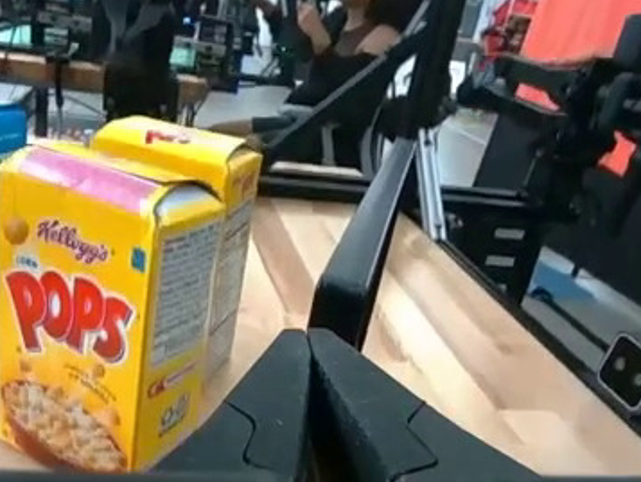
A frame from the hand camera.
For my depth test, please say which of the surface at [338, 409] and the surface at [149, 155] is the farther object.
Options: the surface at [338, 409] | the surface at [149, 155]
the surface at [149, 155]
Q: distance between the surface at [496, 427] and the surface at [149, 155]?
Options: 7cm | 28cm | 14cm | 4cm
28cm
I want to know how far the surface at [140, 186] is from the camera.
Options: 4cm | 9cm | 40cm | 19cm
19cm
Tell me how far into the scene the surface at [500, 245] sits, measured from the camera.
Options: 47cm | 84cm
84cm
